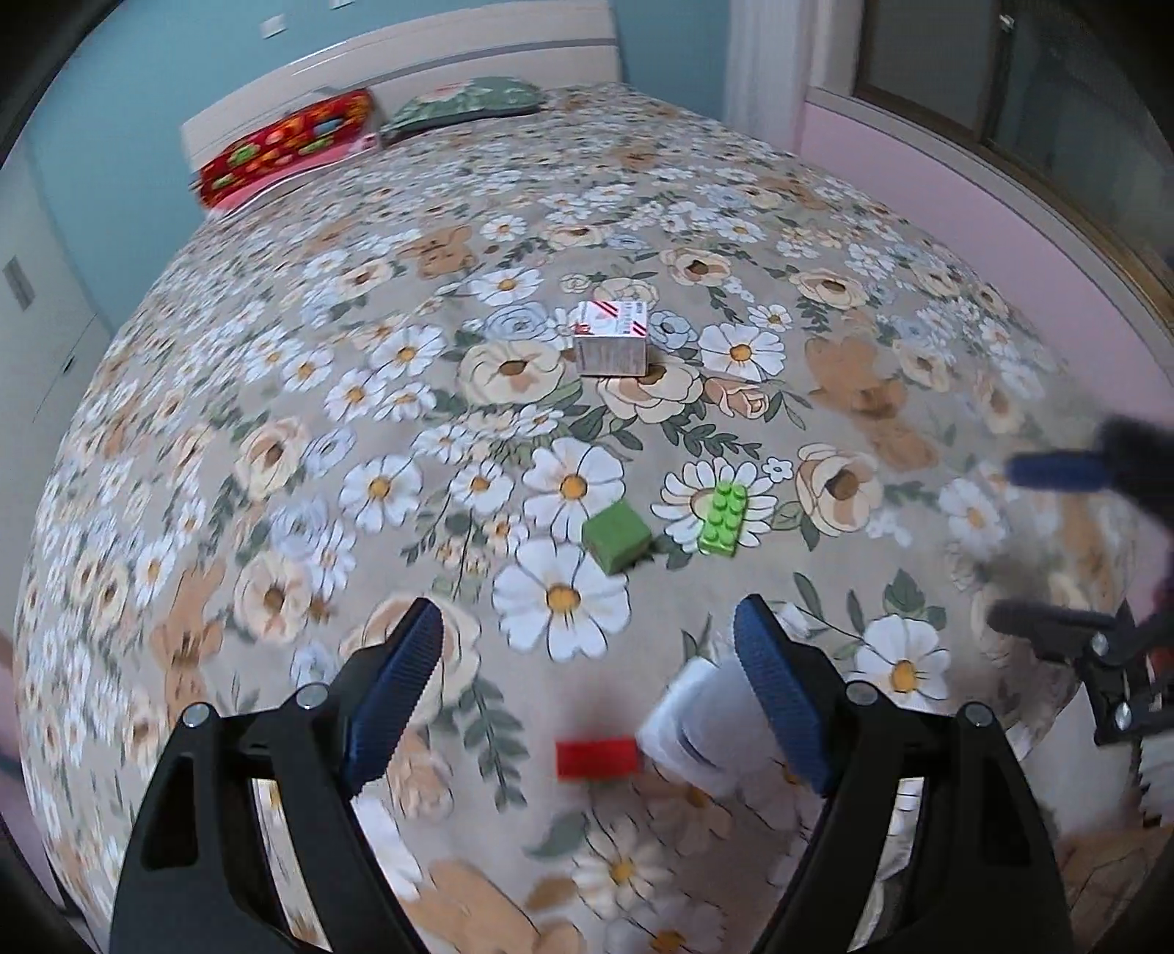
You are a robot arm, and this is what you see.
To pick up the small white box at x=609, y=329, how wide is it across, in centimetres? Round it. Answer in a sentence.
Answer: To fit around the small white box at x=609, y=329, the fingers should spread 5 cm.
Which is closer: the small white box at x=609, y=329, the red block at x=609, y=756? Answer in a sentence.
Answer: Of the red block at x=609, y=756 and the small white box at x=609, y=329, the one nearer the lens is the red block.
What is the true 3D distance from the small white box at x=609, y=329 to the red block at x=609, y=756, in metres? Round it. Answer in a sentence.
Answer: The straight-line distance between the small white box at x=609, y=329 and the red block at x=609, y=756 is 0.28 m.
